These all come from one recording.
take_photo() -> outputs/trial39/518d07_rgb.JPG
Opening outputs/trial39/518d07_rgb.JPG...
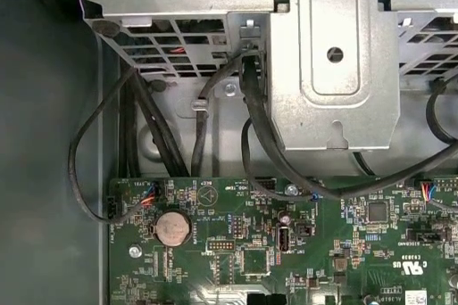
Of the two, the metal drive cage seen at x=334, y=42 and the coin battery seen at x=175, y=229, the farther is the coin battery.
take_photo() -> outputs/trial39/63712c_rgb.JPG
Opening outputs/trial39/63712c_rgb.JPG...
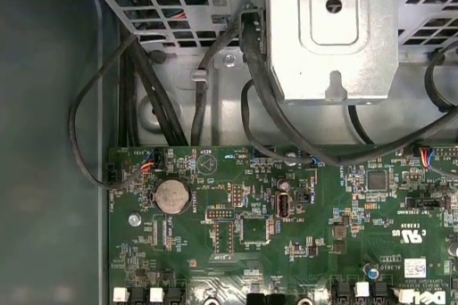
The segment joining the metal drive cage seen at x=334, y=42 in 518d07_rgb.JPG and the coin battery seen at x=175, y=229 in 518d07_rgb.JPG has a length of 5 inches.
